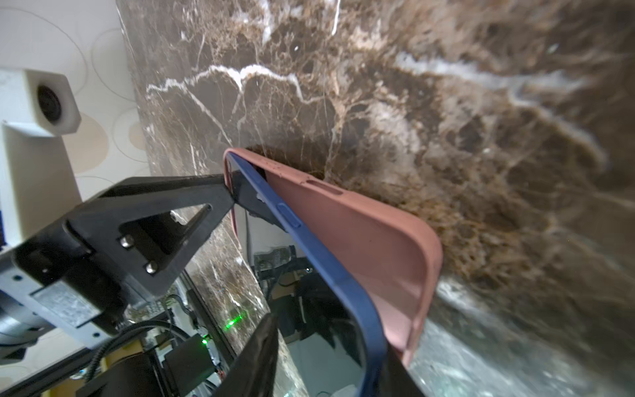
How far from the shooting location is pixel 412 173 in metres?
0.084

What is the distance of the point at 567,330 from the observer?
0.210ft

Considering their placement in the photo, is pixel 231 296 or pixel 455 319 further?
pixel 231 296

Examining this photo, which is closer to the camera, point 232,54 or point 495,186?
point 495,186

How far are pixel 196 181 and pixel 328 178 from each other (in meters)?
0.103

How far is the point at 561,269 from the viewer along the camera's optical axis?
0.203 ft

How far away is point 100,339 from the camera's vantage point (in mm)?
125

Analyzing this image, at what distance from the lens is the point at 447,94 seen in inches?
2.76

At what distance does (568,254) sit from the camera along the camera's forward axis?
0.197ft

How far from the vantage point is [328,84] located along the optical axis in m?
0.099

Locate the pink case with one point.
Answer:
(360, 241)

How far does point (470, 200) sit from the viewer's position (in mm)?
73

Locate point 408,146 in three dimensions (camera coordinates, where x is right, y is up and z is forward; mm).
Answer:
(34, 17, 82)

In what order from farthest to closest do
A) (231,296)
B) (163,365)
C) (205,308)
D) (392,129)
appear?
(205,308) → (163,365) → (231,296) → (392,129)

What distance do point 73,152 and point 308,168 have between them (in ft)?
1.586

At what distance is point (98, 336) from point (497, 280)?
0.196 m

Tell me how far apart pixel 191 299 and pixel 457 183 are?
441mm

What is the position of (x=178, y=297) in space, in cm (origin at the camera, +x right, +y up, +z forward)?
(-25.9, -17.6, 41.3)
